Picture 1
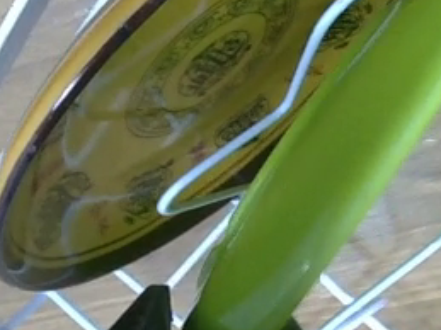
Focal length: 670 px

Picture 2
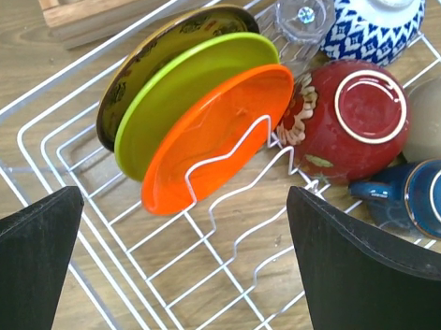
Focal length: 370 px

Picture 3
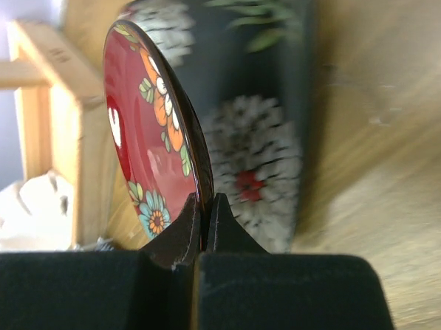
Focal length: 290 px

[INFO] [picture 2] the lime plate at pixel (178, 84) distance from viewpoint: 25.5 cm
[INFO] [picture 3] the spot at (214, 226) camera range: 9.9 cm
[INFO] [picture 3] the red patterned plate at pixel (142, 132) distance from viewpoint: 20.0 cm
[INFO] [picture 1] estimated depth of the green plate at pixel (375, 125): 9.6 cm
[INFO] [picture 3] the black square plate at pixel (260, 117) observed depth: 20.1 cm
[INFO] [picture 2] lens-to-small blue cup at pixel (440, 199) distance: 27.1 cm
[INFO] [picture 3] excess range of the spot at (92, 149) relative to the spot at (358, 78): 19.5 cm
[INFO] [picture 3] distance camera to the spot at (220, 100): 22.5 cm
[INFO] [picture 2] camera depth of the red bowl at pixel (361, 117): 28.9 cm
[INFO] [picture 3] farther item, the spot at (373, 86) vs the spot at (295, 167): The spot at (295, 167)
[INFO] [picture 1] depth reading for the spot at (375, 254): 25.9 cm
